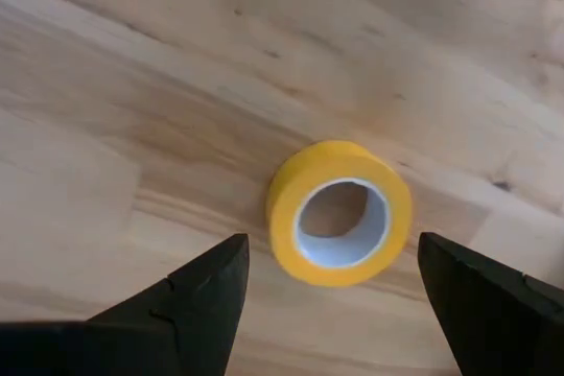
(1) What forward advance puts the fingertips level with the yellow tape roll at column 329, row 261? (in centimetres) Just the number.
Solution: 3.1
